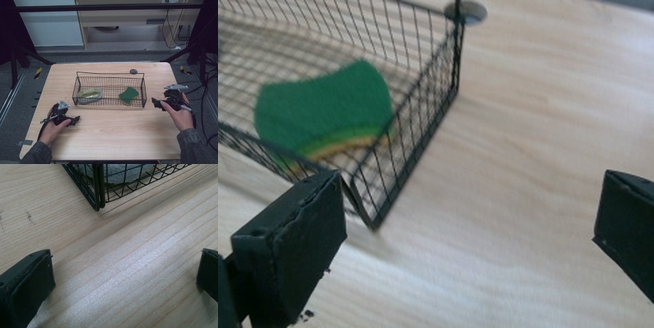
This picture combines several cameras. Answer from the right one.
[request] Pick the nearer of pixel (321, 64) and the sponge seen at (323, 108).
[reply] sponge seen at (323, 108)
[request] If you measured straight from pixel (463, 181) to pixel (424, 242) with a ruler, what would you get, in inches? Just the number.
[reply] 2.1
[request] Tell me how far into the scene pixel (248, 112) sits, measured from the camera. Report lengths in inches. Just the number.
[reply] 10.3
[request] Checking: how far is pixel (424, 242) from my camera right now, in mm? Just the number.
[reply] 199
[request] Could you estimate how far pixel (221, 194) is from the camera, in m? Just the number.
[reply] 0.219
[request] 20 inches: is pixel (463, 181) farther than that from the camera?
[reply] No
